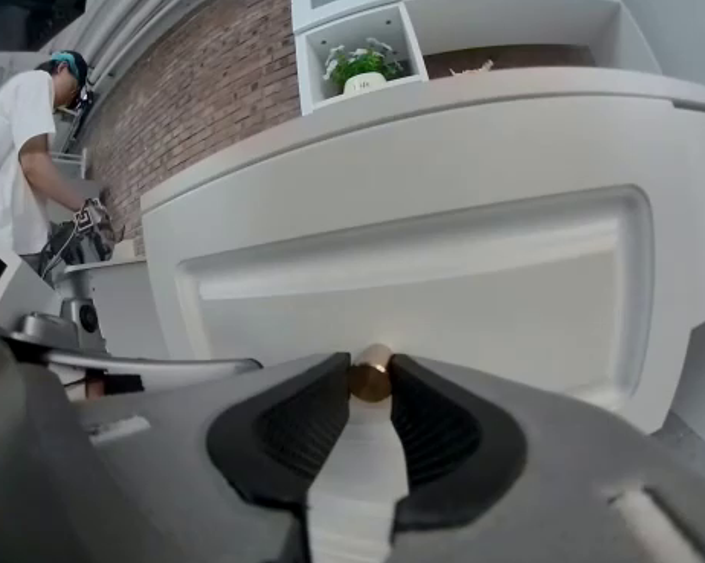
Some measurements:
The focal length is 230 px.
depth of point (193, 240): 5.3 inches
point (226, 310) observed depth: 5.6 inches
camera range to point (461, 116): 3.4 inches
true distance point (461, 116) to point (489, 133): 0.6 inches
